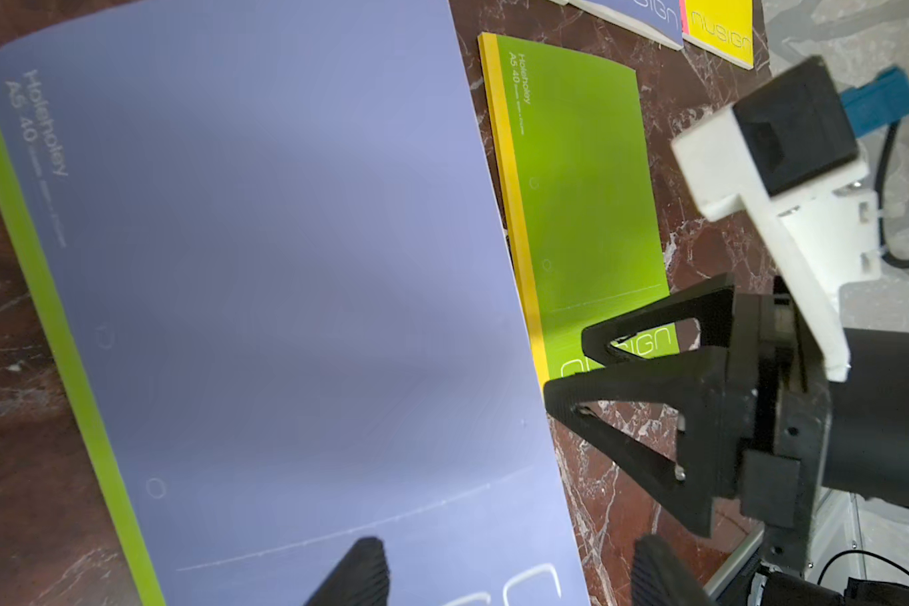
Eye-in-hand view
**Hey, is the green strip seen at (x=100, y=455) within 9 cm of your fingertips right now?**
No.

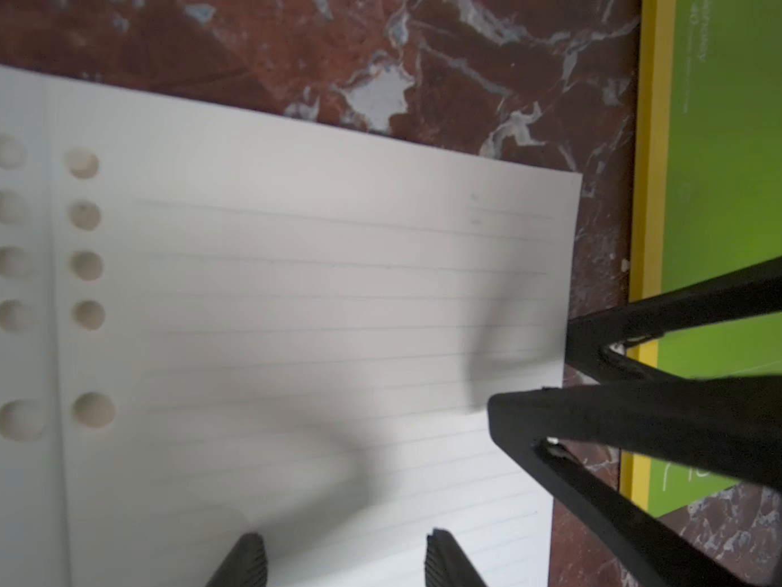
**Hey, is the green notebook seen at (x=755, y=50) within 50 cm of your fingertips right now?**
Yes.

